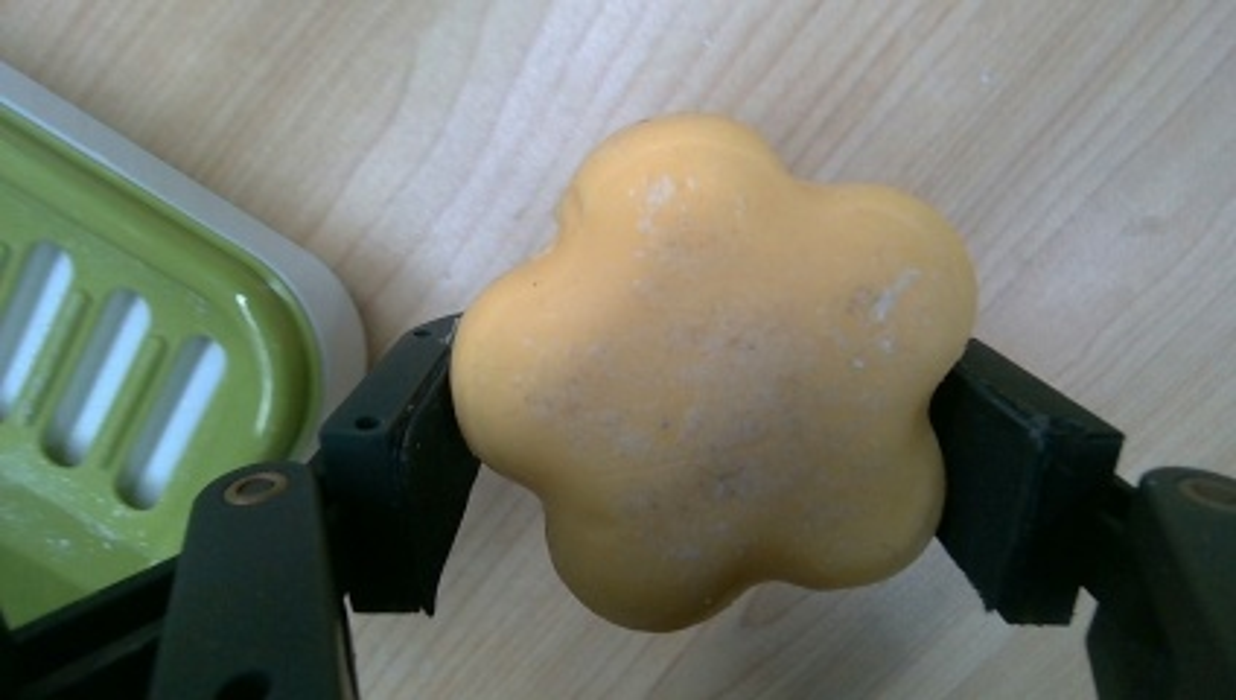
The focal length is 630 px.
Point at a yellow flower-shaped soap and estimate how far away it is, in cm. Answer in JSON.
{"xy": [701, 363], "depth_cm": 7.0}
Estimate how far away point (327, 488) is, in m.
0.071
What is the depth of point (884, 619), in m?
0.141
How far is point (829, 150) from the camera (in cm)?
12.2
